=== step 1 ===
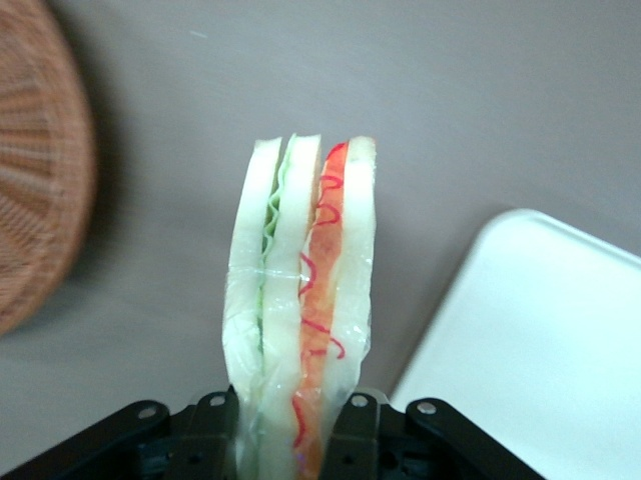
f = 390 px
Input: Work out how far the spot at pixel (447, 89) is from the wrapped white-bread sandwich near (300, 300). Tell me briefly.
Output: They're about 21.3 centimetres apart.
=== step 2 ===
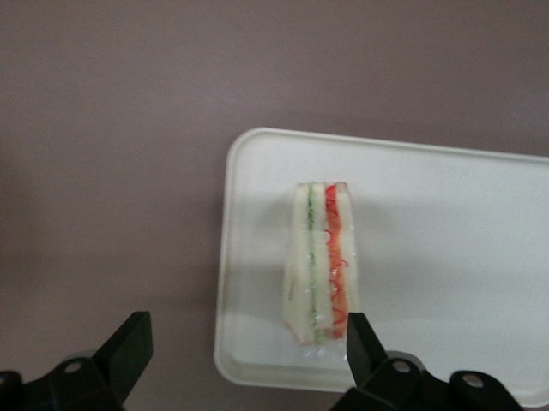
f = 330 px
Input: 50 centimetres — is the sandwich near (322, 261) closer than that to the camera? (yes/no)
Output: Yes.
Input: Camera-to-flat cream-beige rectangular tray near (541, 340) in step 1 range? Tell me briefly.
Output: Somewhere near 30.2 centimetres.
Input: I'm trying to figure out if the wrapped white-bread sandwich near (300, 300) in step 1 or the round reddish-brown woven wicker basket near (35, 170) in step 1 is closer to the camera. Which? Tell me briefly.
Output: The wrapped white-bread sandwich, by the look of it.
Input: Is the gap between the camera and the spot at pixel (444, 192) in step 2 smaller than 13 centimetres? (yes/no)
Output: No.
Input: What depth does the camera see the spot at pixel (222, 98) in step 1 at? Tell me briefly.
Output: About 27.6 centimetres.
